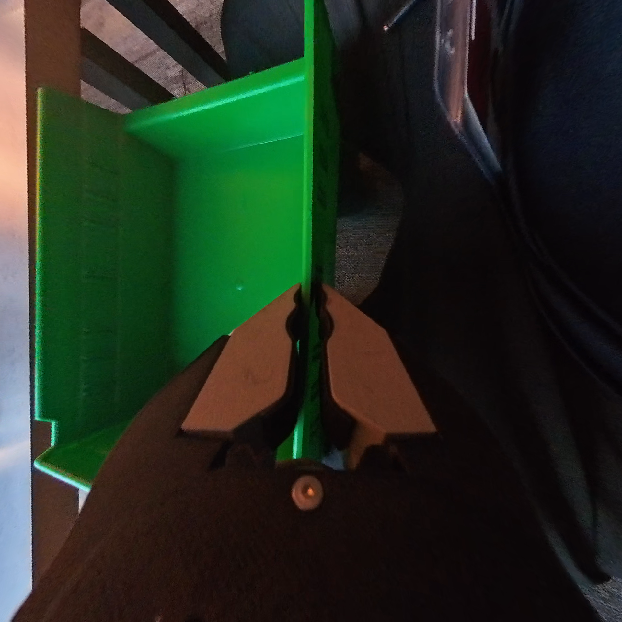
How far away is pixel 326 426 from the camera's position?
0.261ft

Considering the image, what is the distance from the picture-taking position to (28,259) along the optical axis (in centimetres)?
19.7

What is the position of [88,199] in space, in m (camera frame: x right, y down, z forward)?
(-0.182, -0.091, 0.214)

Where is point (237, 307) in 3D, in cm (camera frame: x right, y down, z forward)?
(-7.0, -0.3, 24.8)

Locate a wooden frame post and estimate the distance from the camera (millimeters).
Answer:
[50,50], 197 millimeters

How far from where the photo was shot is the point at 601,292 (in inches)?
4.89

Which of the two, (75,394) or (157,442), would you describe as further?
(75,394)

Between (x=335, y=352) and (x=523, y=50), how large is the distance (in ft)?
0.562

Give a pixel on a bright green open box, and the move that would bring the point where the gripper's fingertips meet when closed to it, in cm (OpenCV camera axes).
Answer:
(215,215), offset (-9.3, -7.8, 10.2)

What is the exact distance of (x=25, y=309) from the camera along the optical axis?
202 millimetres

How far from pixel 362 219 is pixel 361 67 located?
0.602 metres

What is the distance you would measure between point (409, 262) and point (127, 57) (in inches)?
69.32

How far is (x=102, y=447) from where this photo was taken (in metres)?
0.200

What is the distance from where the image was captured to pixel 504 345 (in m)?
0.162

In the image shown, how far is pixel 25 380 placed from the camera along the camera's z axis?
0.208 m

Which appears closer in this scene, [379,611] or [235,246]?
[379,611]

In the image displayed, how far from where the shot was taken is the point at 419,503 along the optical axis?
4.8 centimetres

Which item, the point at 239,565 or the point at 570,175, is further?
the point at 570,175

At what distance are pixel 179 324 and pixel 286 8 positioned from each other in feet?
0.956
